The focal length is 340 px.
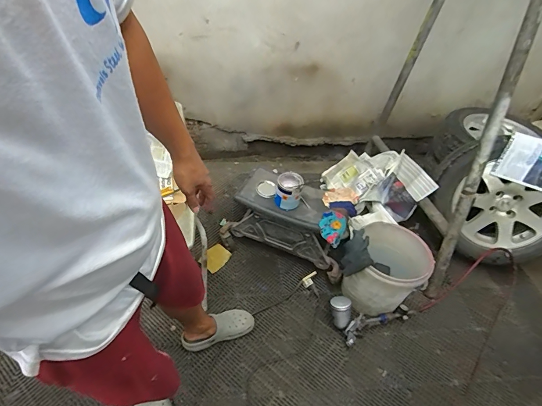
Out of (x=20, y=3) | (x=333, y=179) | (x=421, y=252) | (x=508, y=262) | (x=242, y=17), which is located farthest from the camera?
(x=333, y=179)

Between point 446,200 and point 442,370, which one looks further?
point 446,200

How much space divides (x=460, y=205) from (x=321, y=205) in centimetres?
51.8

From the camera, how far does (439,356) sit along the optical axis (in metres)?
1.365

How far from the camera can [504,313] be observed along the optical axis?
1.541m

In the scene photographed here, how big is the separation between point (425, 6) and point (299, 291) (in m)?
1.435

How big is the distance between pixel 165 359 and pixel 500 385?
1.269 m

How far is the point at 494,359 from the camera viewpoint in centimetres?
138.4

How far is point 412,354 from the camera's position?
53.63 inches

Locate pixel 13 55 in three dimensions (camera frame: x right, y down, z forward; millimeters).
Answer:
(-156, -89, 201)

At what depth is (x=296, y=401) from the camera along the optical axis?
3.896 feet

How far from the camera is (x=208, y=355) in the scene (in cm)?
125.4

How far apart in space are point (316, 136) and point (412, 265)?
118.0cm

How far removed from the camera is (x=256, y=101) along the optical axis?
2087 mm

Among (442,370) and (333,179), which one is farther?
(333,179)

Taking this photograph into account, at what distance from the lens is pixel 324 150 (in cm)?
235.4

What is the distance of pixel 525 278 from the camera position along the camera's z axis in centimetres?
168.9

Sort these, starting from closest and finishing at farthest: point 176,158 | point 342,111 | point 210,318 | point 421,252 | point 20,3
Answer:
point 20,3 < point 176,158 < point 210,318 < point 421,252 < point 342,111

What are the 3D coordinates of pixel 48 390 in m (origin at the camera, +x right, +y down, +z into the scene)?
(-0.760, 0.642, 1.086)

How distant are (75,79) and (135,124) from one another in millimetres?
112

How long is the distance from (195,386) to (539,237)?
4.972 ft

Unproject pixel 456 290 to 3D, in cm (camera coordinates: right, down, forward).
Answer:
(83.0, 40.0, 158.6)

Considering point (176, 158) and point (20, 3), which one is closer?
point (20, 3)
